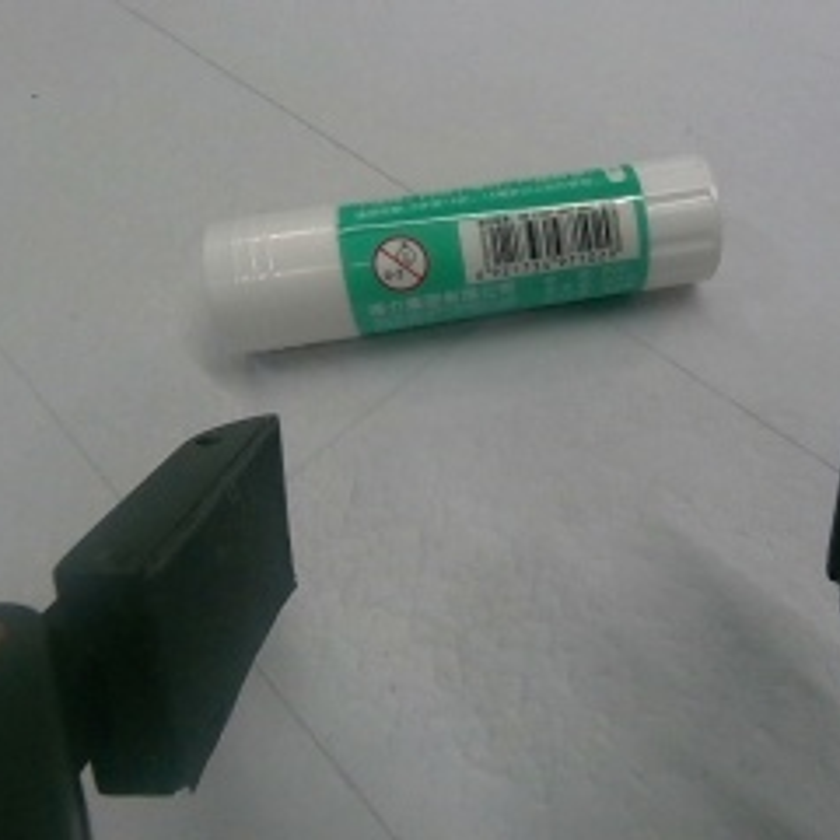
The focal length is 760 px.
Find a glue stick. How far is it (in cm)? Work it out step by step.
Pixel: (414, 260)
Edges: (206, 290), (719, 219)
Size in the image = sqrt((719 - 206)^2 + (290 - 219)^2) = 518 px
True size: about 9.6 cm
Distance from the camera = focal length * true size / size in the image = 760 * 9.6 / 518 = 14.1 cm
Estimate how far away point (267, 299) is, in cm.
14.0
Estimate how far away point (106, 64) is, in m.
0.22
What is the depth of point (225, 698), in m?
0.08
